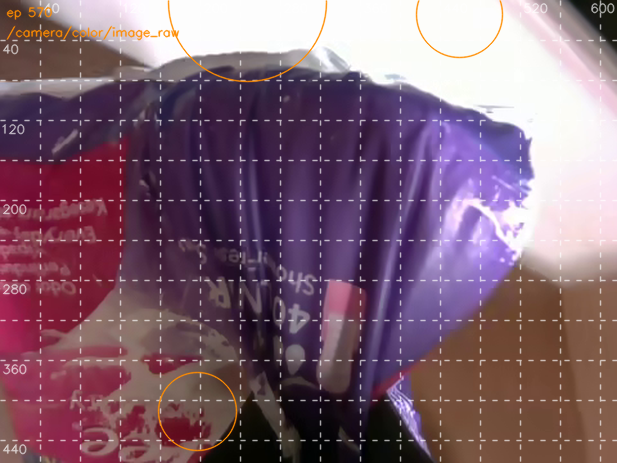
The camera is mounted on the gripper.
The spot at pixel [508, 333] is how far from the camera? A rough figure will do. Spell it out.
Eight hundred fifty millimetres.
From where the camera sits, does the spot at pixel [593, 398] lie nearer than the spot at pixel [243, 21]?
No.
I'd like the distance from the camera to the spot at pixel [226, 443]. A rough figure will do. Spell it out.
Fifty-nine millimetres.
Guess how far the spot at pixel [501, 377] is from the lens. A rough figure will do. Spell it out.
Seven hundred ninety-four millimetres.
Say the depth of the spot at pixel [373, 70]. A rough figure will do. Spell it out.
Five hundred fifty-five millimetres.
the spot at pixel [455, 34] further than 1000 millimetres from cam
No.
